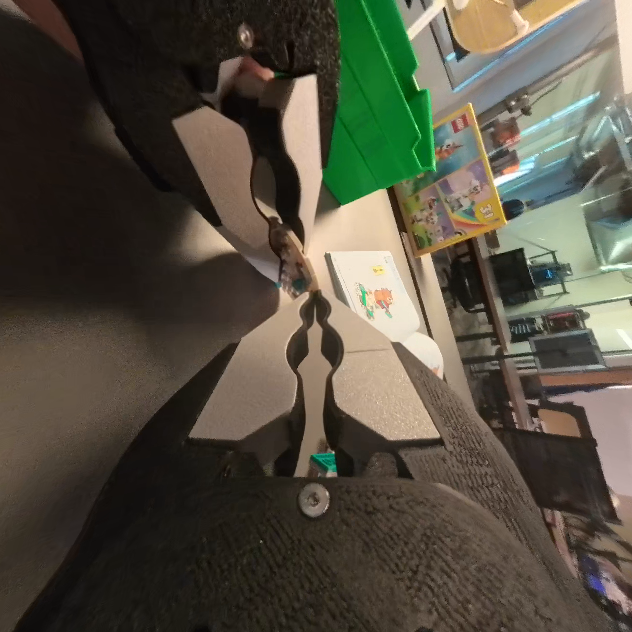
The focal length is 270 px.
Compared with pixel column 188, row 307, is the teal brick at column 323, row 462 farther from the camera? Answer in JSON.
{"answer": true}
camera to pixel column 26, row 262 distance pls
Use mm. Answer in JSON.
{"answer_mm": 100}
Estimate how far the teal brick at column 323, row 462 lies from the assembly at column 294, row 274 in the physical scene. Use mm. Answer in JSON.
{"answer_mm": 118}
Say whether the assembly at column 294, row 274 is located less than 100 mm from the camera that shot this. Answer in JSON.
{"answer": false}
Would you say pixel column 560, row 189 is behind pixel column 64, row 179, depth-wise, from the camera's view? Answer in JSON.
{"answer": true}
